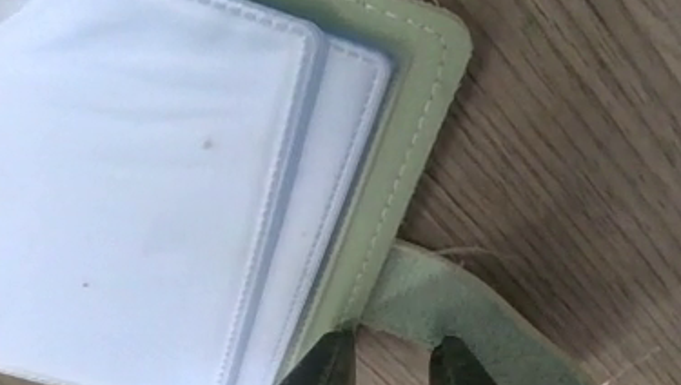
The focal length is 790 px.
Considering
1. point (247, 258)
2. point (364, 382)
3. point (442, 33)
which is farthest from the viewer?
point (364, 382)

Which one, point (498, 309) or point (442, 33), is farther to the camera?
point (498, 309)

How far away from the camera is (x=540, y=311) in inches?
5.57

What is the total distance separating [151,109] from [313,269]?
0.04 meters

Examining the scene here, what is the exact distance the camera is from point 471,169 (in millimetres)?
127

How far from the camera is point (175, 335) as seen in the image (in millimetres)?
147

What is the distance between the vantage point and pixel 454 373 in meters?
0.12

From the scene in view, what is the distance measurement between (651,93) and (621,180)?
1.6 cm

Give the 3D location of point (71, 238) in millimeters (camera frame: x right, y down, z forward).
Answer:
(-45, 8, 137)

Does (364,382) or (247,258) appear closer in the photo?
(247,258)

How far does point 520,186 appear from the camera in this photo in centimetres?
12.8

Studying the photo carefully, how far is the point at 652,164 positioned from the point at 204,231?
0.240ft

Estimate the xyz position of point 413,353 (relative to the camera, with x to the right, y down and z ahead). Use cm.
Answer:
(1.5, 3.2, 15.2)

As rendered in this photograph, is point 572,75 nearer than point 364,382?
Yes

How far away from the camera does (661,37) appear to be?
4.34 inches

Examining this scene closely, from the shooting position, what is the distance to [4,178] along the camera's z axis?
13.2cm

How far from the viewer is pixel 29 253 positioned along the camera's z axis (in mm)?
141

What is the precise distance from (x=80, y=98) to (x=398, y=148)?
4.8 cm

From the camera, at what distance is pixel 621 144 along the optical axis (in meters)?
0.12

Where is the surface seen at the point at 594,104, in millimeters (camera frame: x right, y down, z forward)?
(39, -13, 117)

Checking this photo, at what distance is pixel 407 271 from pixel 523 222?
0.072 ft

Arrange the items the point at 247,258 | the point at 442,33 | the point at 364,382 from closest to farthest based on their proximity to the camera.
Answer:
the point at 442,33 → the point at 247,258 → the point at 364,382

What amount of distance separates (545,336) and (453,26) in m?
0.06
